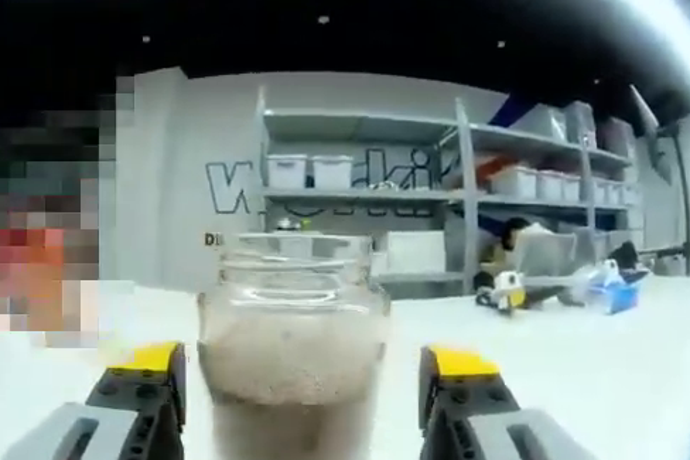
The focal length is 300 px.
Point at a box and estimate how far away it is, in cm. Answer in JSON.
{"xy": [331, 167], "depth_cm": 203.8}
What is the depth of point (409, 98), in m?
2.672
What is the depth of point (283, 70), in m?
2.766
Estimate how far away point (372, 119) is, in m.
2.059
